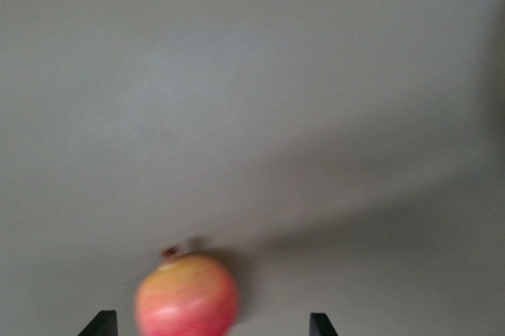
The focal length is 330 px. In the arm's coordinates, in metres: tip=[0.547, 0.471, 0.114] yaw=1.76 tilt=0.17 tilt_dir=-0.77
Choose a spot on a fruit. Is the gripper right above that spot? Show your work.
Fruit: at (186, 305)
Where the gripper would land: (242, 243)
Error right in the image ≈ -0.031 m
Error up in the image ≈ -0.022 m
Image right, in the arm's axes = (cos(yaw), sin(yaw)) = (cos(1.76), sin(1.76)) = (-0.188, 0.982)
Image up, in the arm's axes = (-sin(yaw), cos(yaw)) = (-0.982, -0.188)
Move = error right · image right + error up · image up = -0.031 · (-0.188, 0.982) + (-0.022) · (-0.982, -0.188) = (0.027, -0.026) m
Target = tip + move = (0.547, 0.471) + (0.027, -0.026) = (0.574, 0.445) m
Length of the move = √(0.027² + (-0.026)²) = 0.037 m
Lined up (within 0.02 m)? 0.037 ≥ 0.02, so no
